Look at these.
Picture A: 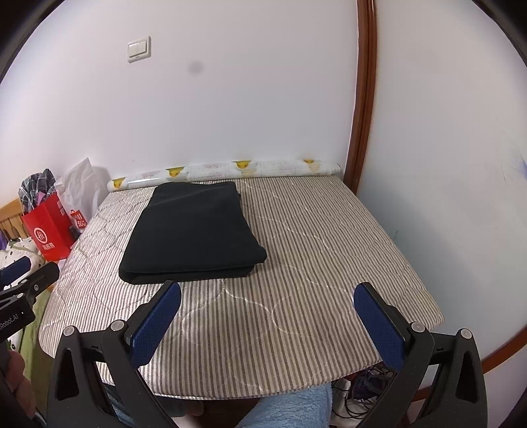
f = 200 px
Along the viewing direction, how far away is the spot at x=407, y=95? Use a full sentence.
The camera sees the spot at x=407, y=95 at a depth of 41.8 cm.
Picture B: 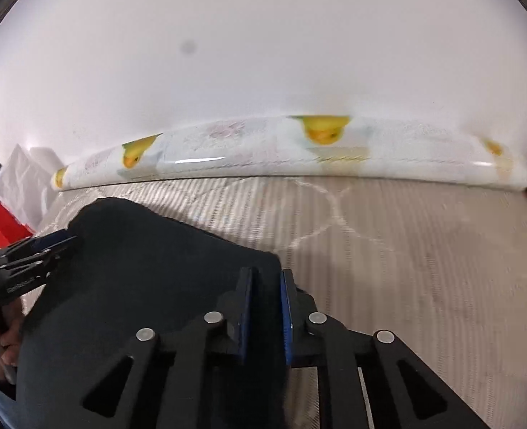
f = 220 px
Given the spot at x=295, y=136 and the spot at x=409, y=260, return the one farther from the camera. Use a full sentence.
Ranking the spot at x=295, y=136 and the spot at x=409, y=260 by depth, the farther comes out as the spot at x=295, y=136.
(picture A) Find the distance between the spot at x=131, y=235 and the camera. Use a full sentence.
The camera sees the spot at x=131, y=235 at a depth of 41.1 cm.
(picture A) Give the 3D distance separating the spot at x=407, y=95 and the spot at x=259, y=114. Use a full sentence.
Between the spot at x=407, y=95 and the spot at x=259, y=114, the distance is 50.4 cm.
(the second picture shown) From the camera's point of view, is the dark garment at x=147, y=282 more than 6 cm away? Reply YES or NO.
YES
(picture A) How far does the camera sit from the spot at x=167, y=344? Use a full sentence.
Relative to the camera, the spot at x=167, y=344 sits at a depth of 26.1 cm.
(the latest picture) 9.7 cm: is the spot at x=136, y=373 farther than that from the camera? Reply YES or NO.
NO
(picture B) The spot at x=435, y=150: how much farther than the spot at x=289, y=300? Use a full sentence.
The distance from the camera to the spot at x=435, y=150 exceeds that to the spot at x=289, y=300 by 9.8 cm.
